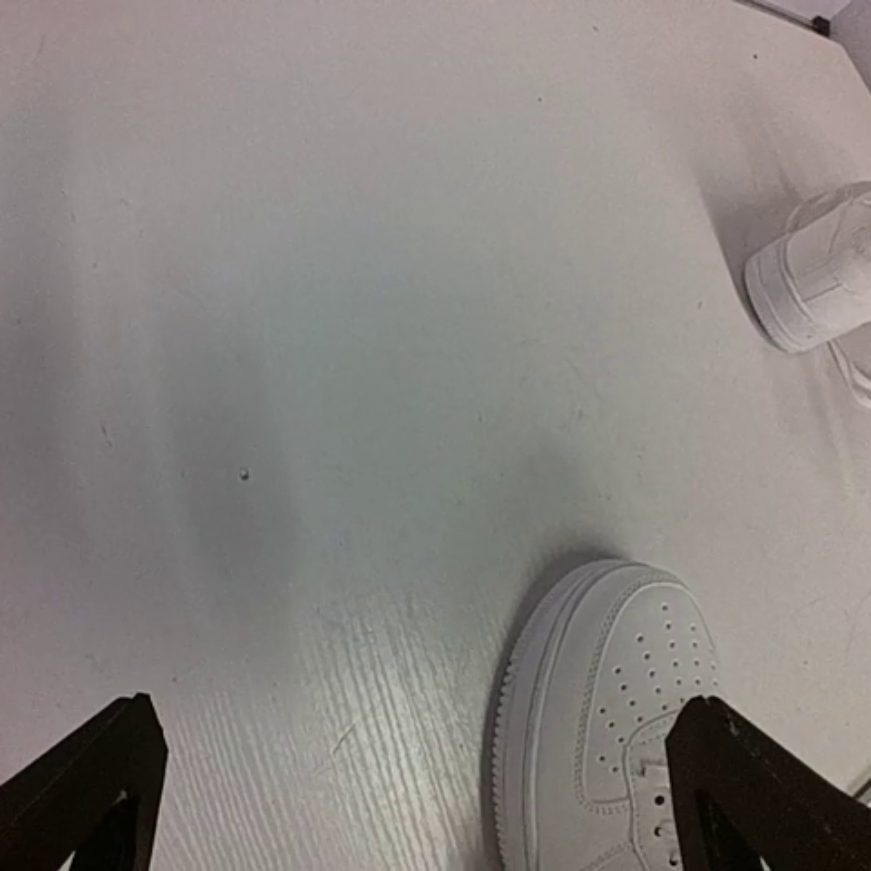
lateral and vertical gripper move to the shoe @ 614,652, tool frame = right: 0.077 metres, down: 0.096 metres
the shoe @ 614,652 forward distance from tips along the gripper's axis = 0.108 metres
